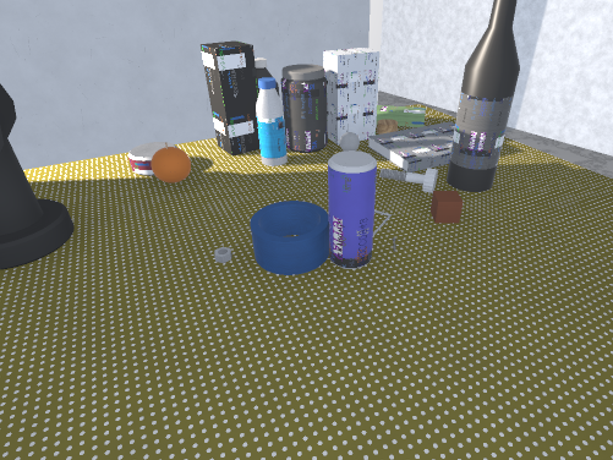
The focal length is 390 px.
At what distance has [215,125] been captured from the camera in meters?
0.808

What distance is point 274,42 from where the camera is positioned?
43.94 inches

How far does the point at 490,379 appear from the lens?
336mm

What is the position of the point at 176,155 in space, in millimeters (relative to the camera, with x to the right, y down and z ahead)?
(-211, -123, 667)

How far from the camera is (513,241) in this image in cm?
50.5

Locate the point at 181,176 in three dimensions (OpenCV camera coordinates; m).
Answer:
(-0.207, -0.090, 0.680)

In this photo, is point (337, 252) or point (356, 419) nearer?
point (356, 419)

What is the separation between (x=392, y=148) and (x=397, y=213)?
0.206 metres

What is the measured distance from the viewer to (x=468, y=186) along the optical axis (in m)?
0.623

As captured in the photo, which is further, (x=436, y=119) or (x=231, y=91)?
(x=436, y=119)

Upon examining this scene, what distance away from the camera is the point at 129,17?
0.961 meters

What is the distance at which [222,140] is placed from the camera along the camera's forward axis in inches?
31.78

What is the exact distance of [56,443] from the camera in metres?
0.317

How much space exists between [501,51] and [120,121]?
92.4 cm

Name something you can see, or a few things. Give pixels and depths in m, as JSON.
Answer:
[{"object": "bolt", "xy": [426, 179], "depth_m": 0.609}, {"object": "box", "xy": [351, 92], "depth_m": 0.774}]

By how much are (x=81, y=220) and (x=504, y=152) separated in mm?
754

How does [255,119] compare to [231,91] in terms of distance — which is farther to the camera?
[255,119]

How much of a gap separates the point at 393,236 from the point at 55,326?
15.74 inches
